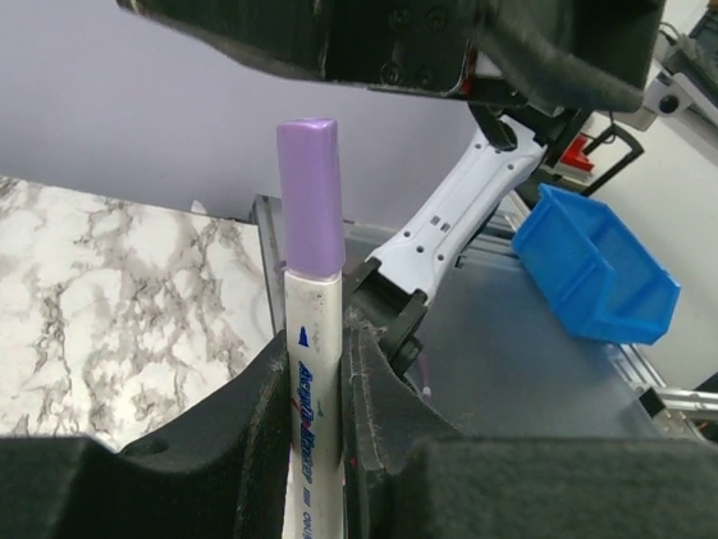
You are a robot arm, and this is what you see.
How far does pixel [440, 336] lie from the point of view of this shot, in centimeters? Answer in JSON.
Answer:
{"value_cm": 67.5}
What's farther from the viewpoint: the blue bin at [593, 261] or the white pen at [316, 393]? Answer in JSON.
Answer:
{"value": "blue bin"}
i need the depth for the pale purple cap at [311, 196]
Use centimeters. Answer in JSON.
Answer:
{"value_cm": 10.7}
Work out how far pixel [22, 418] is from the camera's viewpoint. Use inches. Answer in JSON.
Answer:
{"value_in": 15.7}
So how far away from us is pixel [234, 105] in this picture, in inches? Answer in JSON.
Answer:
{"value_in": 25.1}
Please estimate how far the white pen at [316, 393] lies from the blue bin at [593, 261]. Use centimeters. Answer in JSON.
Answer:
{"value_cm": 71.8}
